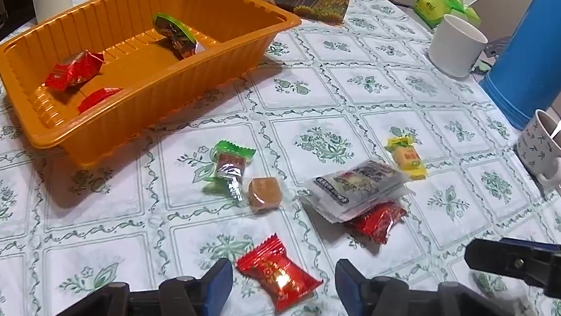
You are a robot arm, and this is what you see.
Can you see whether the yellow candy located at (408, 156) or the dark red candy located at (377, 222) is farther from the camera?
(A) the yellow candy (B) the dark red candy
A
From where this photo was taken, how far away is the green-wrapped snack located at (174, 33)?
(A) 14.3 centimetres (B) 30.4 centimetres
B
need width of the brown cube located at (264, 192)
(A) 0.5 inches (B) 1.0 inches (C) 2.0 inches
B
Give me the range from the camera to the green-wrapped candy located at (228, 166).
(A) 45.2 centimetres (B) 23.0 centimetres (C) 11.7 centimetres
B
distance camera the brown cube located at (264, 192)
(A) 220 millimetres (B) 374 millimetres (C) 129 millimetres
A
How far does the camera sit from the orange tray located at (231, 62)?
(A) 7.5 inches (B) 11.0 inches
B
